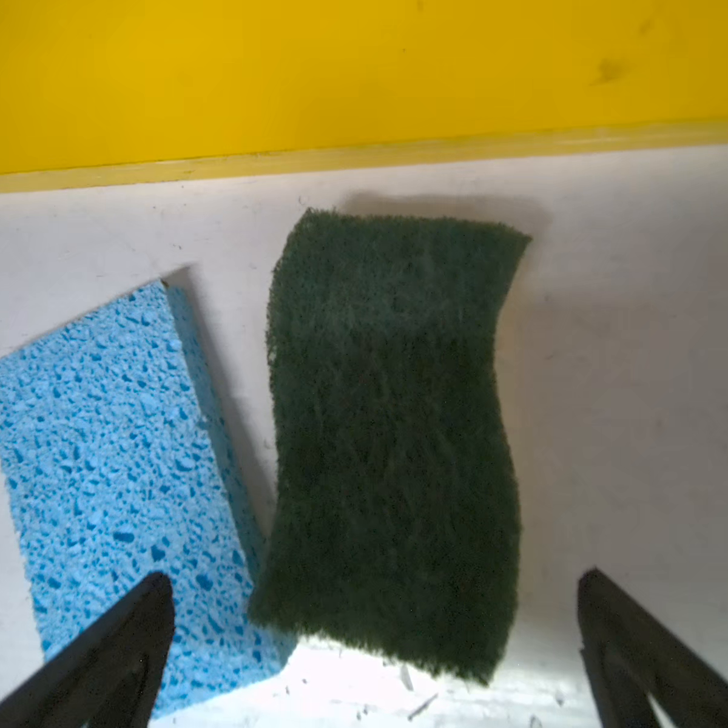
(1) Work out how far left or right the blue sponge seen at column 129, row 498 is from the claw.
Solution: left: 7.9cm
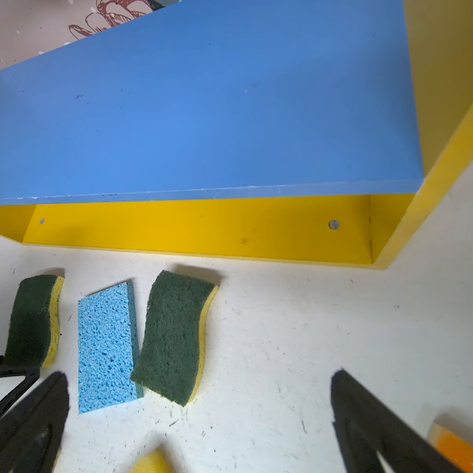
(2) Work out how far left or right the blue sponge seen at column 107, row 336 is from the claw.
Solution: left: 10.9cm
